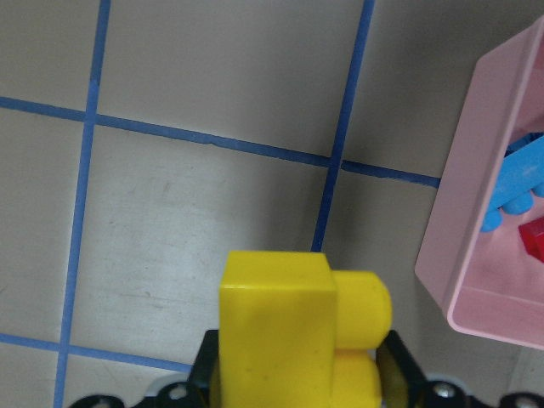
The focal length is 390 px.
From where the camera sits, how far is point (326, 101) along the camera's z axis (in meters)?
0.380

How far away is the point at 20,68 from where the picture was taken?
1.224 ft

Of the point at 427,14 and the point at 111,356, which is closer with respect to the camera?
the point at 427,14

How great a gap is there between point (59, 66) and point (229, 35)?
0.536 ft

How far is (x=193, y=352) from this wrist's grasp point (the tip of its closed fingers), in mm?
293

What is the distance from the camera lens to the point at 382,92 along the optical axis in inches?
14.90

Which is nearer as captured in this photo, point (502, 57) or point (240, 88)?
point (502, 57)

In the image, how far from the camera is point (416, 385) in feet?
0.375

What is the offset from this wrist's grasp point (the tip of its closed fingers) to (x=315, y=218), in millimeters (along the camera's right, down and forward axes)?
(29, -45, 237)

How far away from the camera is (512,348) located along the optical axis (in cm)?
42.2

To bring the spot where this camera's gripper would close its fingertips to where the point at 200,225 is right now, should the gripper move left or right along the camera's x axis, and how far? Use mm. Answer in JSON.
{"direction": "left", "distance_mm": 87}

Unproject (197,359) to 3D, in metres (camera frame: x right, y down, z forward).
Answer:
(-0.025, 0.051, 0.129)

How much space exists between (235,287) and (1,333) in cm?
41.7

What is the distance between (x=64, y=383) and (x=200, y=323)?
16.4 cm

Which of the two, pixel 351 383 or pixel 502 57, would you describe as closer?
pixel 351 383

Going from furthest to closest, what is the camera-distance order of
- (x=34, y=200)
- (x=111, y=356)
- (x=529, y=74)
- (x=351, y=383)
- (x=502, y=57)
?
(x=111, y=356)
(x=34, y=200)
(x=502, y=57)
(x=529, y=74)
(x=351, y=383)

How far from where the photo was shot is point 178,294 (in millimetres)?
409

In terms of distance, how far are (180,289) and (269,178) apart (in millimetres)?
147

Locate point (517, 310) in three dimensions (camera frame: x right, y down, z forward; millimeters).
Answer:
(232, 100, 375)

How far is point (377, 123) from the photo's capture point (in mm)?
383

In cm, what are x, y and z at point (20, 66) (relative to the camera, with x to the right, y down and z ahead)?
(-24.1, -13.2, 37.3)

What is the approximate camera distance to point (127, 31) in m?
0.369

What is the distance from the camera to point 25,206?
393 mm

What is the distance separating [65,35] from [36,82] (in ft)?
0.174

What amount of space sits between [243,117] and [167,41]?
0.328 ft

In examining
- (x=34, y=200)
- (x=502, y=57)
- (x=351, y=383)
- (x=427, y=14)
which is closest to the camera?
(x=351, y=383)

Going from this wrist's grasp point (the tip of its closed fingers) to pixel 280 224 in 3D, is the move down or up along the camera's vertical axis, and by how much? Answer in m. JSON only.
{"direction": "up", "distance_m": 0.038}
